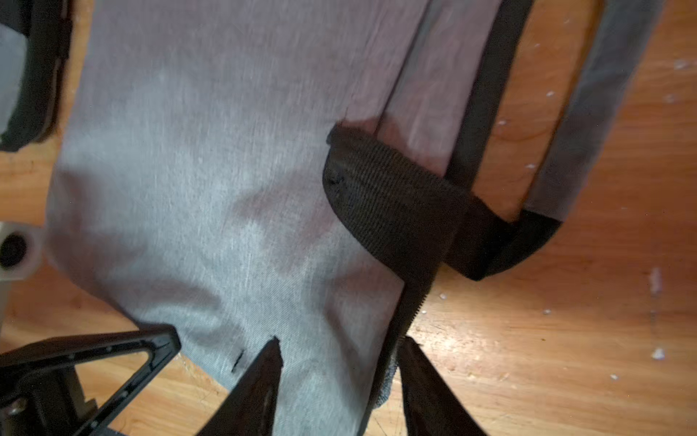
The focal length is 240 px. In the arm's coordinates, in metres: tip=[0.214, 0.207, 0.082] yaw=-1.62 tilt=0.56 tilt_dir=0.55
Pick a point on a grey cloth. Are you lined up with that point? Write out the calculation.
Grey cloth: pixel (207, 151)
Where the gripper would land: (380, 299)
Offset right in the picture: about -0.086 m
Offset up in the picture: about 0.084 m
Picture right, in the arm's axes = (cos(yaw), sin(yaw)) = (cos(-1.62), sin(-1.62)) = (-0.049, -0.999)
Picture up, in the arm's axes = (-sin(yaw), cos(yaw)) = (0.999, -0.049)
Move = offset right * picture right + offset up * picture up = -0.086 * (-0.049, -0.999) + 0.084 * (0.999, -0.049) = (0.088, 0.082) m
Target = tip + move = (0.214, 0.207) + (0.088, 0.082) = (0.302, 0.289) m
Distance to move = sqrt(0.088^2 + 0.082^2) = 0.120 m
Lined up (within 0.02 m)? 0.120 >= 0.02, so no
